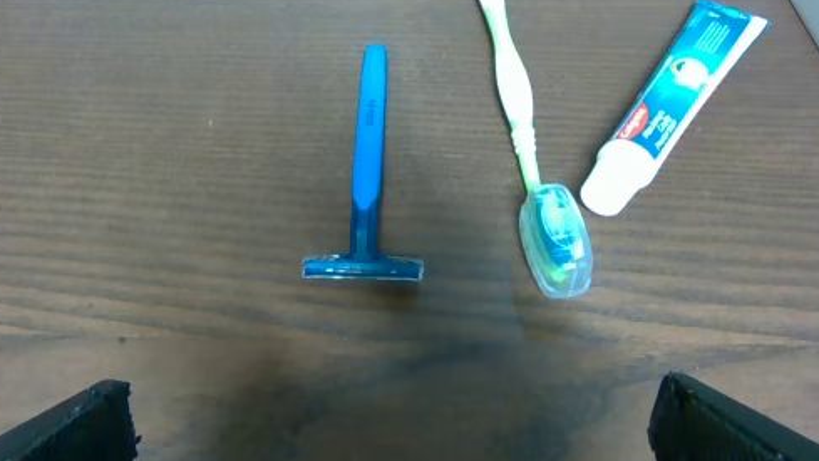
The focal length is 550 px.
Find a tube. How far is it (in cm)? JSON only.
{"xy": [721, 31], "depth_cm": 24.0}
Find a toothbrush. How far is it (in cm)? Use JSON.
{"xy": [556, 247], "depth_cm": 18.3}
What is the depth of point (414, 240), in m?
0.207
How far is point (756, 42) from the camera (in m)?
0.256
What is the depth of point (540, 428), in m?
0.173
